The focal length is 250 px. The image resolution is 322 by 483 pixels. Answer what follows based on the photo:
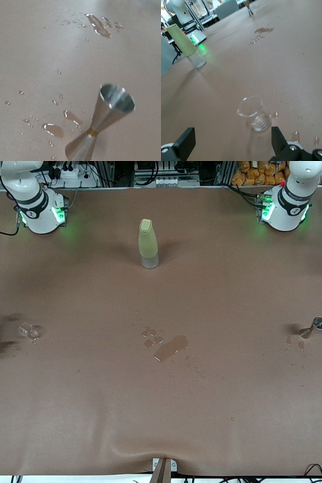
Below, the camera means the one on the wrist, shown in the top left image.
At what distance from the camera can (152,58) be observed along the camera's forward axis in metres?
0.77

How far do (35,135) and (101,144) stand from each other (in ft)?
0.36

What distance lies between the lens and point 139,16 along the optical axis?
104.6cm

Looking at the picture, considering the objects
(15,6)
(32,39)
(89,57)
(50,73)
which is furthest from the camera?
(15,6)

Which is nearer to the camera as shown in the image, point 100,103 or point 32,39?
point 100,103

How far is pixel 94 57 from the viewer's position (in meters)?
0.62

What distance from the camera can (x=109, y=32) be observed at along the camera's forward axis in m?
0.78

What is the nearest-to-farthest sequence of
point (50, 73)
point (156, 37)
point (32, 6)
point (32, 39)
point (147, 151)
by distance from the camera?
point (147, 151), point (50, 73), point (32, 39), point (32, 6), point (156, 37)

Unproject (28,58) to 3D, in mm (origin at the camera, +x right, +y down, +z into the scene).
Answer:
(-104, -44, 496)

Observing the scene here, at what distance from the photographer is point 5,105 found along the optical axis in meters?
0.37

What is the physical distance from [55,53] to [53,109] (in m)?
0.18

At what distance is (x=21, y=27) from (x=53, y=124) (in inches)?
11.34

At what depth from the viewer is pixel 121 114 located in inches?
11.61

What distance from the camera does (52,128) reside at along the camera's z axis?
378mm

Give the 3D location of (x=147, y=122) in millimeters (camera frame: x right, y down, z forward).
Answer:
(135, 84, 497)

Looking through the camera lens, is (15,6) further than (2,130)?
Yes

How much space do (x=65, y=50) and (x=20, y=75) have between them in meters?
0.17

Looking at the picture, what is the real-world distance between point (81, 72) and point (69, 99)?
0.344ft

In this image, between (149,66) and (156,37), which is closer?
(149,66)

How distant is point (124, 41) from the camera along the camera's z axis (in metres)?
0.77

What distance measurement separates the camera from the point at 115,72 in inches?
23.71

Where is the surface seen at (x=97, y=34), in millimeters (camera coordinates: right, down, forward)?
(50, -134, 738)

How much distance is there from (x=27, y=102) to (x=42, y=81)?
6.9cm
